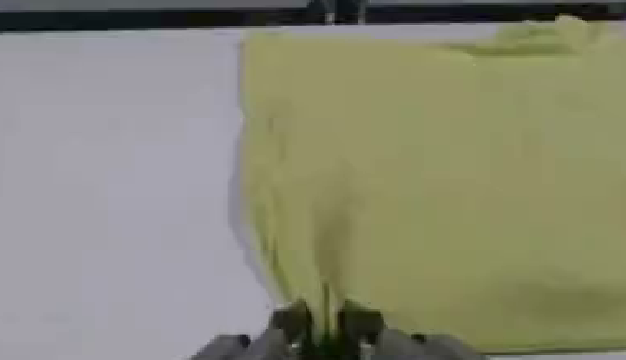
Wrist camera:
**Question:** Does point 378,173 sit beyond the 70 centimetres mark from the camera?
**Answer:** No.

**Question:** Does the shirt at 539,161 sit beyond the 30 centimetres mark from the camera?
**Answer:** Yes.

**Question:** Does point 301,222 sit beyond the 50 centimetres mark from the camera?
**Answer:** No.

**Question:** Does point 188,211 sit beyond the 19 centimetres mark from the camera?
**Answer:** Yes.

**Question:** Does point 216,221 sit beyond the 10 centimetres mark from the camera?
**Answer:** Yes.

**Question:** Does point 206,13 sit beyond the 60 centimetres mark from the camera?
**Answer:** Yes.

